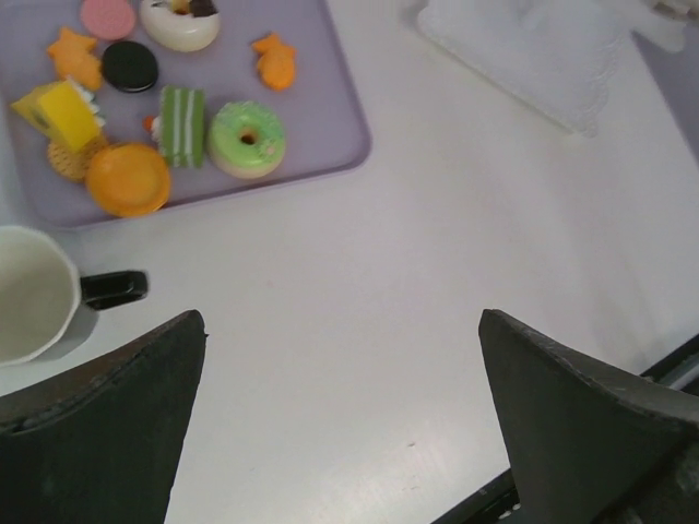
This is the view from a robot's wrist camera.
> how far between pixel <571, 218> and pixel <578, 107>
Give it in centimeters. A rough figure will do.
Approx. 14 centimeters.
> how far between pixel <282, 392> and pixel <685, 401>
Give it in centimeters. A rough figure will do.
Approx. 36 centimeters.
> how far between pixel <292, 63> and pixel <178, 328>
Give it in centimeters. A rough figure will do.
Approx. 39 centimeters.
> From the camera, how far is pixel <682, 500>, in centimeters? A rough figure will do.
Approx. 6 centimeters.
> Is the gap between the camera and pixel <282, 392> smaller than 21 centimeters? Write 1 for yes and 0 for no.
0
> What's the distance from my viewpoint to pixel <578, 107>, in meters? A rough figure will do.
Approx. 0.56 meters.
